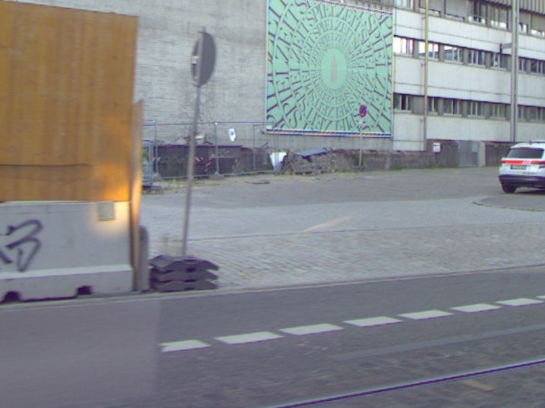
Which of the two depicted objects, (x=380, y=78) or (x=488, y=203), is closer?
(x=488, y=203)

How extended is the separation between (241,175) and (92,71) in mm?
18188

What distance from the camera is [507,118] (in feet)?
164

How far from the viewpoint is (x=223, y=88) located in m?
34.5

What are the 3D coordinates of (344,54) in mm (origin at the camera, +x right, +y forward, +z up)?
(3579, 40085, 7322)

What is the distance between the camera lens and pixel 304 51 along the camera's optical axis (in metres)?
37.9

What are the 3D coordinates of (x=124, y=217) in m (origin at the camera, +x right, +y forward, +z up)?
(-1.70, 8.87, -0.14)

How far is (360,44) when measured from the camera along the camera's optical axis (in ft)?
134

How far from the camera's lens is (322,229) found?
1419cm

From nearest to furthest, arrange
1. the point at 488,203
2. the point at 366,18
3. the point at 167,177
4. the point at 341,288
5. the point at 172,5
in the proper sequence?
the point at 341,288 → the point at 488,203 → the point at 167,177 → the point at 172,5 → the point at 366,18

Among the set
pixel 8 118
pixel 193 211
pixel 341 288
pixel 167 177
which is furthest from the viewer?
pixel 167 177

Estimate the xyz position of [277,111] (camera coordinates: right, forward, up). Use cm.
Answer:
(17, 3680, 420)

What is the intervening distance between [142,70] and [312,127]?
10.5 m

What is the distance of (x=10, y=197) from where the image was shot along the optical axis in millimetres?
8098

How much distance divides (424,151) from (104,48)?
34046 mm

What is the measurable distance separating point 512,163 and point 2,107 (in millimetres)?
21088

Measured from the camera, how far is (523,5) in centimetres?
5260

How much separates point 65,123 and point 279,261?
156 inches

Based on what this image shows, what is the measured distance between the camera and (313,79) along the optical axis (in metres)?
38.6

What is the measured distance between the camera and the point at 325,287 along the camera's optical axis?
9.25 metres

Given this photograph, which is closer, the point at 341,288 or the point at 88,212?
the point at 88,212

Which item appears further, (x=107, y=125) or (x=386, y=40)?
(x=386, y=40)

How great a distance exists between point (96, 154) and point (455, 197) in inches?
625
